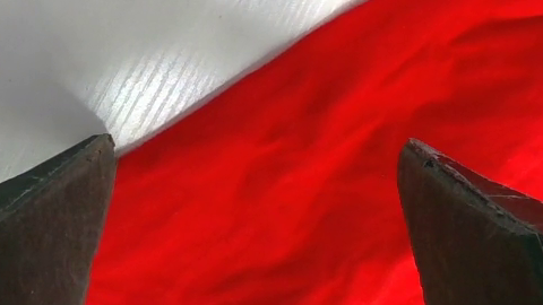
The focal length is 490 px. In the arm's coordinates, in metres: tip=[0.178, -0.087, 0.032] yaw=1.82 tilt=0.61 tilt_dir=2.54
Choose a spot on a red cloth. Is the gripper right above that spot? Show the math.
Red cloth: pixel (534, 59)
Spot straight below the gripper: (222, 119)
Offset right in the picture ≈ 0.136 m
Offset up in the picture ≈ 0.002 m
Picture right, in the arm's axes = (cos(yaw), sin(yaw)) = (cos(1.82), sin(1.82)) = (-0.247, 0.969)
Picture up, in the arm's axes = (-sin(yaw), cos(yaw)) = (-0.969, -0.247)
Move = offset right × picture right + offset up × picture up = 0.136 × (-0.247, 0.969) + 0.002 × (-0.969, -0.247) = (-0.036, 0.131) m
Target = tip + move = (0.178, -0.087) + (-0.036, 0.131) = (0.142, 0.044) m
Distance to move = √((-0.036)² + 0.131²) = 0.136 m
Lined up (within 0.02 m)? 0.136 ≥ 0.02, so no
